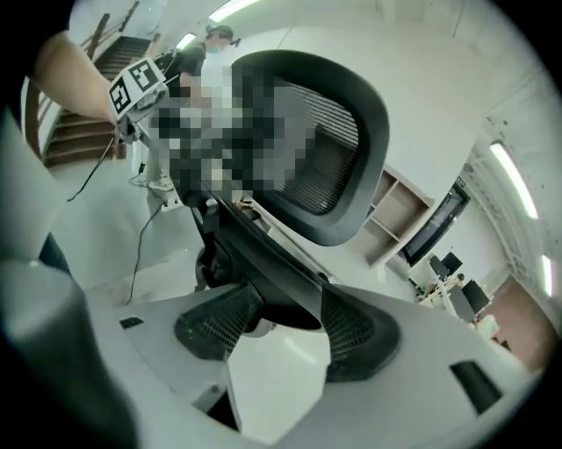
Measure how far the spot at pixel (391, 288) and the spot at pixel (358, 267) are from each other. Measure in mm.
Close to 2227 millimeters.
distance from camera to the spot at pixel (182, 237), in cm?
The depth is 79.9 centimeters.
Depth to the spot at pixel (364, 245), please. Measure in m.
It's 0.902 meters away.
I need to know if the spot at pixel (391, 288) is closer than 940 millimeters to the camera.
No.
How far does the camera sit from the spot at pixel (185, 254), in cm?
About 77.7 centimeters from the camera.
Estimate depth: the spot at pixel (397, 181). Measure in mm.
I'd estimate 688 millimeters.
